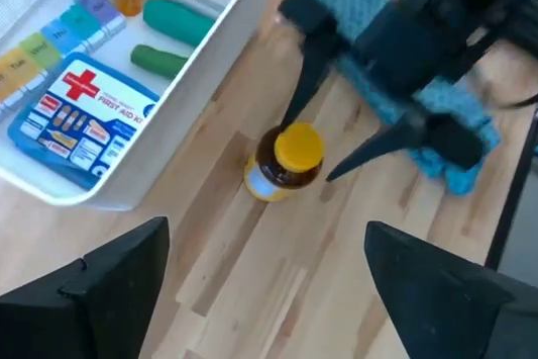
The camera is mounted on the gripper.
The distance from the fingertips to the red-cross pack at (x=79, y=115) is 13.7 inches.
